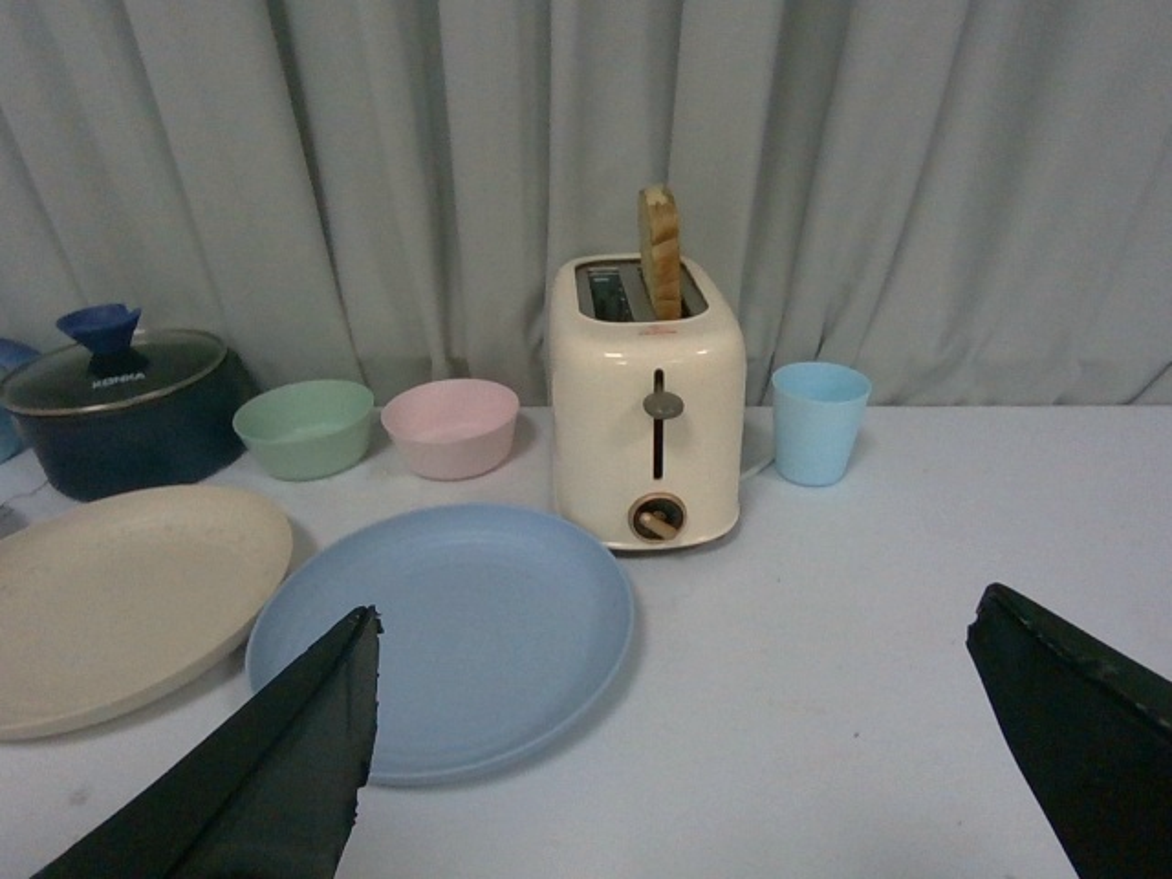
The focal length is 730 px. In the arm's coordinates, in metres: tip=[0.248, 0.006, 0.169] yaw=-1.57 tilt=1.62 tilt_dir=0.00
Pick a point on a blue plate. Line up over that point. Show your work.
Blue plate: pixel (449, 632)
Spot straight below the gripper: below the image
Error right in the image ~ -0.100 m
Error up in the image ~ 0.272 m
Image right, in the arm's axes = (cos(yaw), sin(yaw)) = (cos(-1.57), sin(-1.57)) = (0.001, -1.000)
Image up, in the arm's axes = (-sin(yaw), cos(yaw)) = (1.000, 0.001)
Move = error right * image right + error up * image up = -0.100 * (0.001, -1.000) + 0.272 * (1.000, 0.001) = (0.272, 0.100) m
Goal = tip + move = (0.248, 0.006) + (0.272, 0.100) = (0.520, 0.106) m
Length of the move = sqrt(0.272**2 + 0.100**2) = 0.290 m
Lined up already (within 0.02 m)? 0.290 >= 0.02, so no
